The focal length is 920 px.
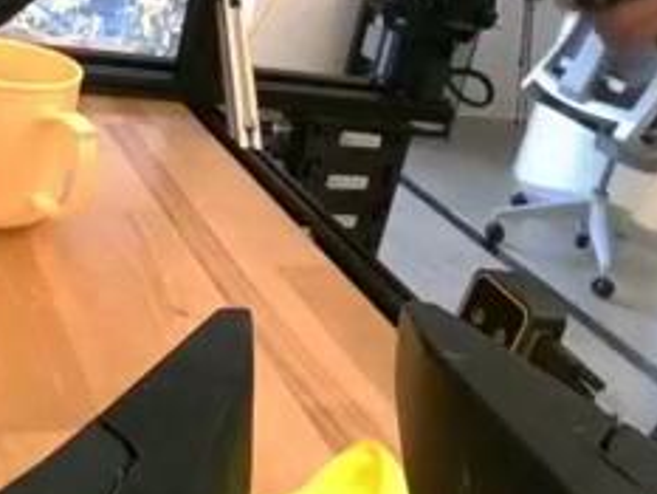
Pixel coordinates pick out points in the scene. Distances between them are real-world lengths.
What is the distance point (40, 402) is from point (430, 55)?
603 mm

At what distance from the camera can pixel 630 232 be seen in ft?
9.232

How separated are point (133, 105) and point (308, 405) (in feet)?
1.392

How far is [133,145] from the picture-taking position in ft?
2.262

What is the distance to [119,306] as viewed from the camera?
47.0cm

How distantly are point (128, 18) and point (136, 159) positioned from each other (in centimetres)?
20.3

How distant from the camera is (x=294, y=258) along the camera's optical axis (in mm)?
579

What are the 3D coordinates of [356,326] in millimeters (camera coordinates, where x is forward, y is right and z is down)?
(518, 14, 43)

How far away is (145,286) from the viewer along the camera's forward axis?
496mm

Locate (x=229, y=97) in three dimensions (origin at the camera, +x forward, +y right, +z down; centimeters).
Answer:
(75.3, -8.3, -12.5)

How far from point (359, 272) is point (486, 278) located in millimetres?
115

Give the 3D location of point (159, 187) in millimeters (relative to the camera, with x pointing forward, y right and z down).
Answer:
(625, -118, -41)

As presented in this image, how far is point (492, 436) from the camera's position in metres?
0.076

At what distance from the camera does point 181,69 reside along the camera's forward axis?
0.801 meters

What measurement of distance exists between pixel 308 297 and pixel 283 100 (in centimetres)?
34.8

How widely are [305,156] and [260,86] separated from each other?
86 mm

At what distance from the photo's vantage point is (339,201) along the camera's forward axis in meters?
0.913

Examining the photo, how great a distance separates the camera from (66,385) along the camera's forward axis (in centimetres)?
39.9
